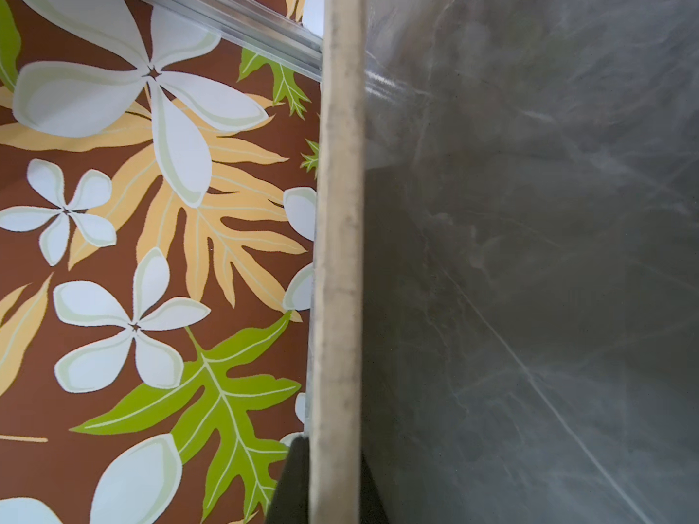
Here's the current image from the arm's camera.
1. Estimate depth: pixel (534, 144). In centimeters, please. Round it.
18cm
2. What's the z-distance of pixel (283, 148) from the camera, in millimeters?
459mm
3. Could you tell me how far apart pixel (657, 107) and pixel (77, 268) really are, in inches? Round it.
17in
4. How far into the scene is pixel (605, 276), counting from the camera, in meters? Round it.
0.15m
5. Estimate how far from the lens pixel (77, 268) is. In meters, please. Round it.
0.31m
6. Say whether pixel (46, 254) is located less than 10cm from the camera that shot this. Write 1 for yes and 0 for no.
0
